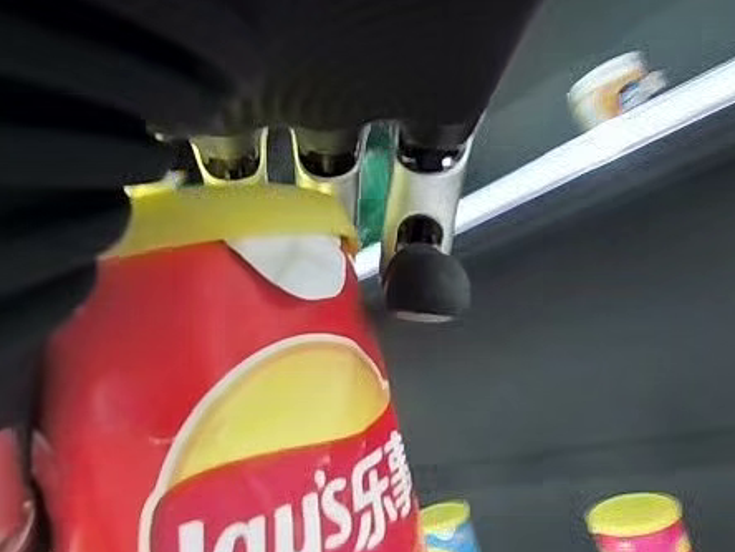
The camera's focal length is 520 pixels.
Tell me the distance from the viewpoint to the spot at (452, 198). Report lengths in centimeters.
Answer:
13.7
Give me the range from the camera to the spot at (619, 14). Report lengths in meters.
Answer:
0.559
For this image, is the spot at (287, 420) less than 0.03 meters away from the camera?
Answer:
No.
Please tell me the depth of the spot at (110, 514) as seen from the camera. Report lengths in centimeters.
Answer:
6.7
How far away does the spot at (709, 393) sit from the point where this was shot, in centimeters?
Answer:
55.7
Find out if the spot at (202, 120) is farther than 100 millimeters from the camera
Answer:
No.
